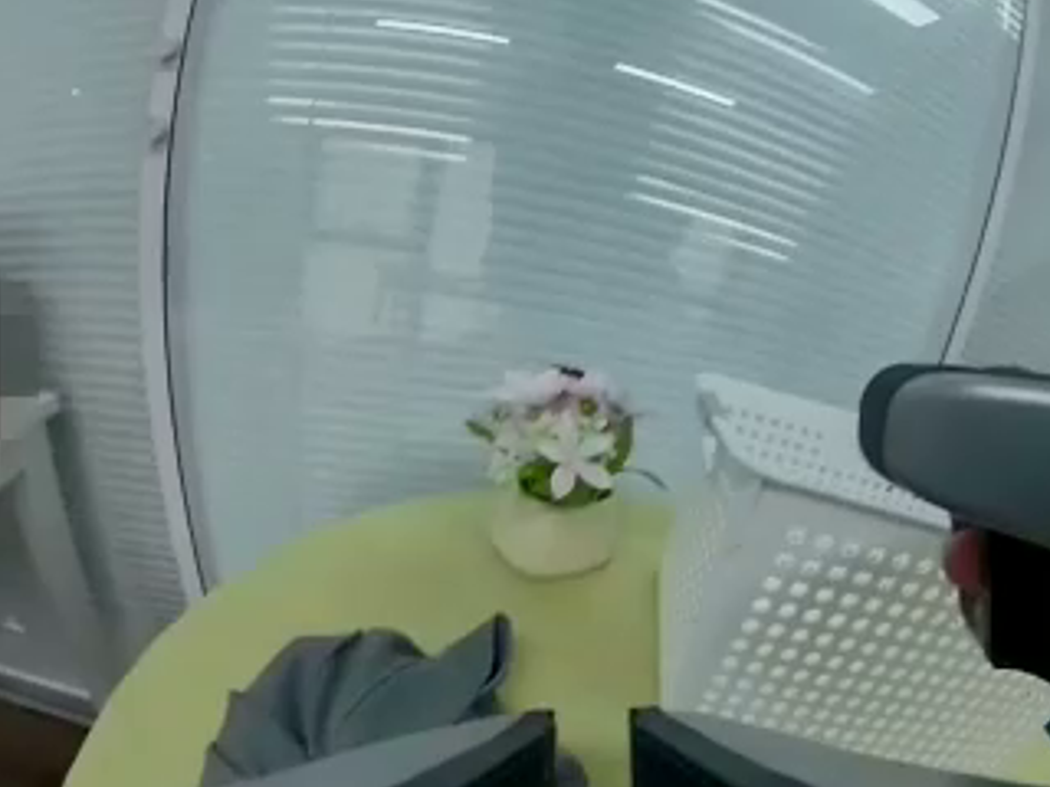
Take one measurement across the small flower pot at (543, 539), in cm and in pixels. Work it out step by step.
Actual size ~ 12.6 cm
Edge pixels: (490, 528), (617, 540)
Size in pixels = sqrt((617 - 490)**2 + (540 - 528)**2) = 128 px
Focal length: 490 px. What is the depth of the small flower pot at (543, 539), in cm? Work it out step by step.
Depth = focal length * actual size / size in pixels = 490 * 12.6 / 128 = 48.2 cm
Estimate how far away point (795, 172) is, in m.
0.562
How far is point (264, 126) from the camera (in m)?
0.430
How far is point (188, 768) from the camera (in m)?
0.226
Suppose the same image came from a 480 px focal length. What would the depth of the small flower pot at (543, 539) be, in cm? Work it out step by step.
Depth = focal length * actual size / size in pixels = 480 * 12.6 / 128 = 47.2 cm
